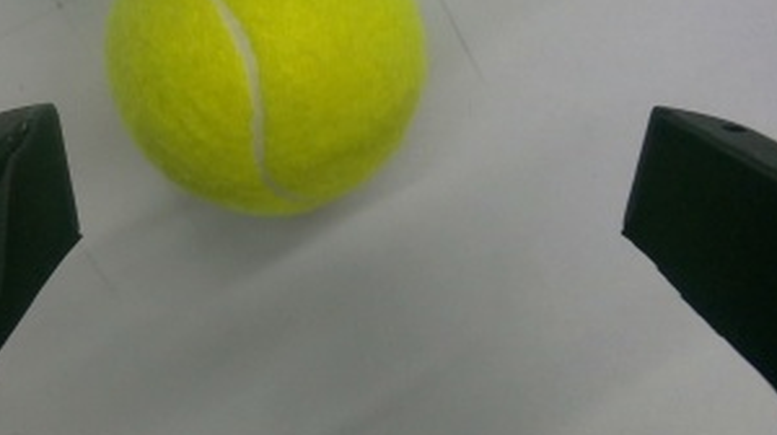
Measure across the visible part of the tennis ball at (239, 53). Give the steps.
Real size ≈ 5.9 cm
Edge pixels: (107, 53), (423, 53)
Size in pixels = 423 − 107 = 316 px
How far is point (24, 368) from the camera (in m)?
0.152
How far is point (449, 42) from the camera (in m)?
0.162
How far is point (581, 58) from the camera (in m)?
0.170
